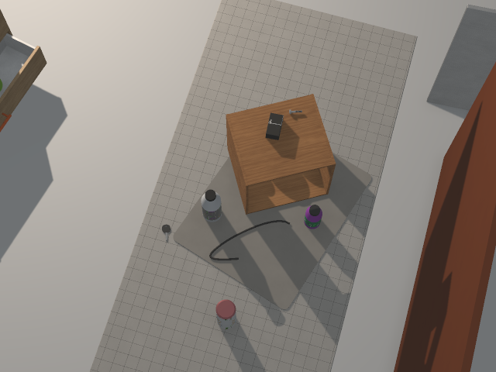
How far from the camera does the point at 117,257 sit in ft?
11.095

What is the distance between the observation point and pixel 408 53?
2.761 metres

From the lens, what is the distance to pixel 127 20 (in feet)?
12.291

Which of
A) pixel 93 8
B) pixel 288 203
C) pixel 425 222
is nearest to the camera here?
pixel 288 203

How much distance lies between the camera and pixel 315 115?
2424 mm

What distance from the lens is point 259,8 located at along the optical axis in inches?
110.79

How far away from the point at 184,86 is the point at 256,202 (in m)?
1.191

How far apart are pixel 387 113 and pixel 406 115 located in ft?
3.074

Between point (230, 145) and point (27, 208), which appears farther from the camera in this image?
point (27, 208)

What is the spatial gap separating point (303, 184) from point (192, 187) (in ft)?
1.056

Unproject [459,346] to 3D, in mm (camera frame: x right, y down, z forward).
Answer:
(494, 376, 2092)

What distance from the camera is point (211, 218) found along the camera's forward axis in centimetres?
253.4

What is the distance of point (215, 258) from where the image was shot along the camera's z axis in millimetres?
2516

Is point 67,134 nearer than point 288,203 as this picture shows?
No

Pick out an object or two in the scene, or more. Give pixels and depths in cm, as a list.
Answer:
- bottle [211, 206]: 245.3 cm

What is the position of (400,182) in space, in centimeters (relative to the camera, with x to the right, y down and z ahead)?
(59.5, -1.4, 349.4)

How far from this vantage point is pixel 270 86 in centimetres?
271.8

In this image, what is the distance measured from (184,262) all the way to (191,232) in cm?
8.8
